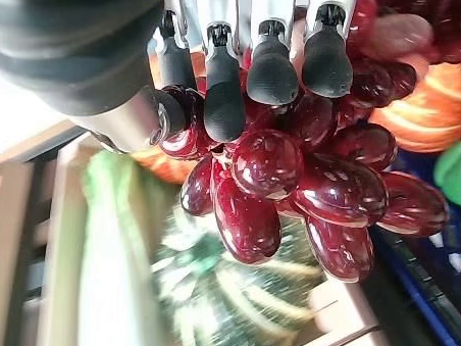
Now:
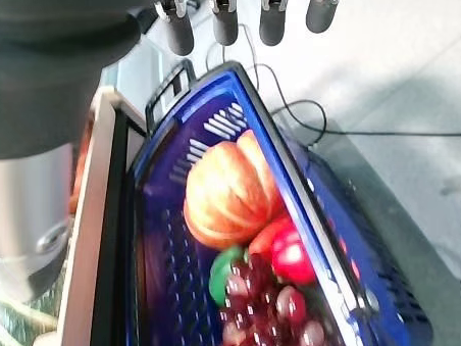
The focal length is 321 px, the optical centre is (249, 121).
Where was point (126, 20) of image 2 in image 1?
on the gripper
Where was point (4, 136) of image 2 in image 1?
on the gripper
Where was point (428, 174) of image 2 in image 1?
out of view
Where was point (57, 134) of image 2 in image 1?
on the gripper
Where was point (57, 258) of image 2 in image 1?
on the gripper
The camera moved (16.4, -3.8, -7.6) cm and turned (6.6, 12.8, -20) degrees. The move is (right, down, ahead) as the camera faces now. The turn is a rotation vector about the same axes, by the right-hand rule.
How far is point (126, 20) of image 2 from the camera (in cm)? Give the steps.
Same point in image 1: it moves with the camera, so can't triangulate
Depth by eye ≈ 6.2 cm
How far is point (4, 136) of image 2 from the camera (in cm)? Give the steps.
Same point in image 1: it moves with the camera, so can't triangulate
Depth by eye ≈ 5.5 cm
